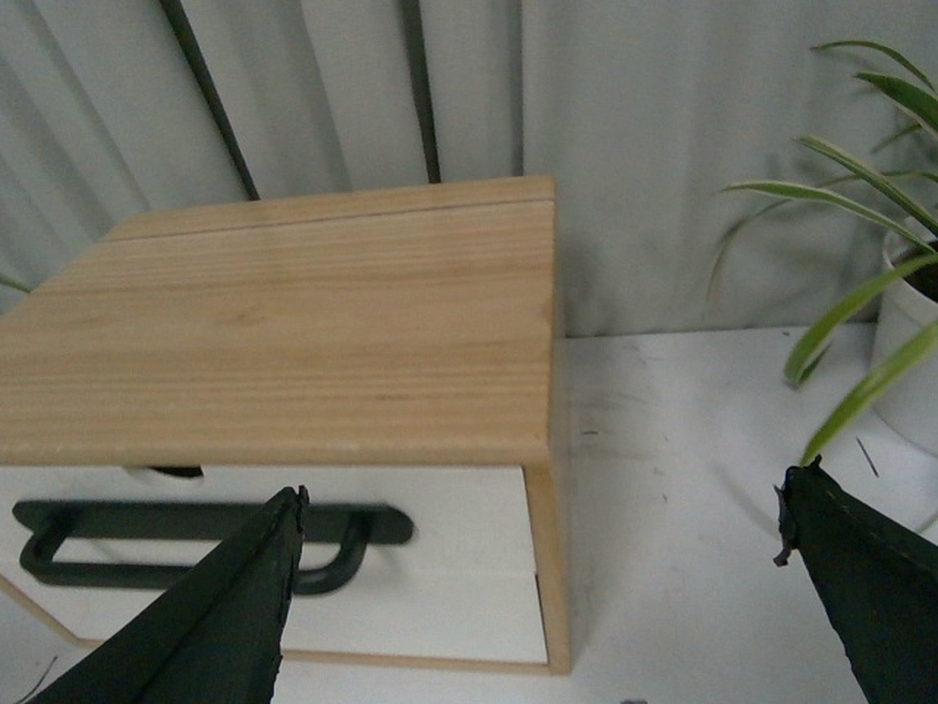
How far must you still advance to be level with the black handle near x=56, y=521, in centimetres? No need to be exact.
Approximately 13 cm.
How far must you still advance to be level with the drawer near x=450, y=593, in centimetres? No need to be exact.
Approximately 13 cm.
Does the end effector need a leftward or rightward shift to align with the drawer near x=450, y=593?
Left.
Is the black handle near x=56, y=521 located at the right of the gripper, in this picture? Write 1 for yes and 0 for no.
0
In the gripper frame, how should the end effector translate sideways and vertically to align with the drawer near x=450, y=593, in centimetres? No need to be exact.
2 cm to the left, 19 cm down.
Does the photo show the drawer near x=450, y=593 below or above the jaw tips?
Below.
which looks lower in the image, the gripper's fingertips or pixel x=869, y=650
Pixel x=869, y=650.
